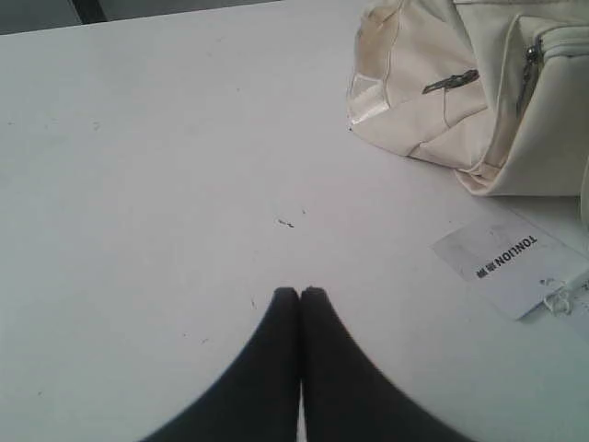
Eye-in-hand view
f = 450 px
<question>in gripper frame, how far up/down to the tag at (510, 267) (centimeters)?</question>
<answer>6.1 down</answer>
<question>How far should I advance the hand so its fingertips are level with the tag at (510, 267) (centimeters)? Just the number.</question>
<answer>14.1</answer>
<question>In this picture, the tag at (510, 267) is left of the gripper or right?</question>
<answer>right</answer>
